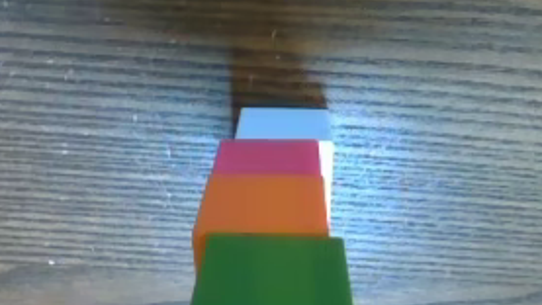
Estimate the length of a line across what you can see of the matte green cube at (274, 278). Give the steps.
Physical size ≈ 2.6 cm
Endpoints: (195, 294), (345, 264)
Size in pixels = √((345 - 195)² + (294 - 264)²) = 153 px
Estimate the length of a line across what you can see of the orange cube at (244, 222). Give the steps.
Physical size ≈ 2.5 cm
Endpoints: (196, 222), (327, 222)
Size in pixels = 327 - 196 = 131 px
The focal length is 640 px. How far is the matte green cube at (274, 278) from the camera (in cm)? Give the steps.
Distance = focal length × physical size / size in pixels = 640 × 2.6 / 153 = 10.9 cm
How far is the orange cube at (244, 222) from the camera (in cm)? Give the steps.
Distance = focal length × physical size / size in pixels = 640 × 2.5 / 131 = 12.2 cm
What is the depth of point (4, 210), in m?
0.206
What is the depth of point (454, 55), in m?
0.180
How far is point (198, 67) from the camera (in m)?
0.183
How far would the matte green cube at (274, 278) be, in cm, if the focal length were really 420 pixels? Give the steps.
Distance = focal length × physical size / size in pixels = 420 × 2.6 / 153 = 7.1 cm
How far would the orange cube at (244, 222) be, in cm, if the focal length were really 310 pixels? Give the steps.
Distance = focal length × physical size / size in pixels = 310 × 2.5 / 131 = 5.9 cm
